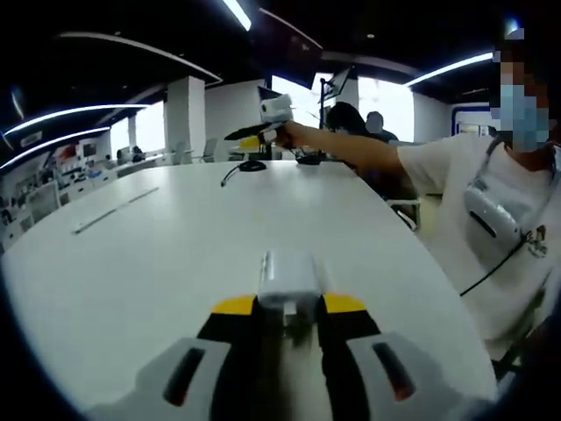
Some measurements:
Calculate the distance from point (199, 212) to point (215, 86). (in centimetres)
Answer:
552.6
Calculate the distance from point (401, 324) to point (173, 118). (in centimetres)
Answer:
479.3
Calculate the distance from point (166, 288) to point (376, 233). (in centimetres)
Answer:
23.5
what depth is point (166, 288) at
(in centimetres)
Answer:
12.4
